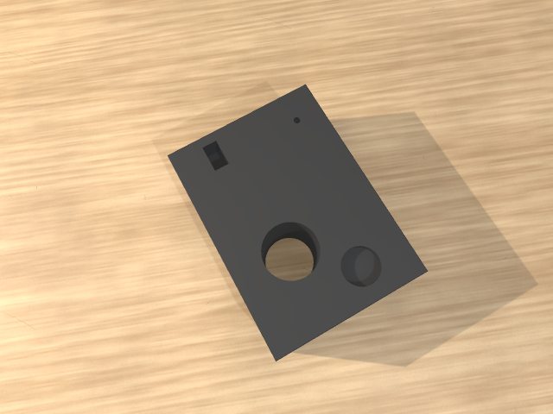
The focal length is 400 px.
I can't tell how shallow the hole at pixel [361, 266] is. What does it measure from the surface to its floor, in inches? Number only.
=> 0.2
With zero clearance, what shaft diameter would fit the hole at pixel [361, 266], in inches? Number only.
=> 0.9
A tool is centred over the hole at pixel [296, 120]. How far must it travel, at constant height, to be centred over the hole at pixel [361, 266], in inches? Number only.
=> 3.7
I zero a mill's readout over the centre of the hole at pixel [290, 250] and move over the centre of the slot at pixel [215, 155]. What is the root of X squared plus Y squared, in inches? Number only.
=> 2.9
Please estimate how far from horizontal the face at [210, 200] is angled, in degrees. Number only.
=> 0
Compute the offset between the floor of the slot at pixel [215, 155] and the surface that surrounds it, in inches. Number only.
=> 0.6
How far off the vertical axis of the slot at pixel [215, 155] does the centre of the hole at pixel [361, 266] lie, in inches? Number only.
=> 4.2
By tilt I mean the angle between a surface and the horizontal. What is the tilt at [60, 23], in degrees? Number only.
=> 0
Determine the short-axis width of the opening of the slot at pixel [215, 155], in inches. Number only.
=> 0.4
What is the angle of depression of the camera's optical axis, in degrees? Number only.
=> 76
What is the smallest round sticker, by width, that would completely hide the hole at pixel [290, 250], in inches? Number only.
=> 1.3
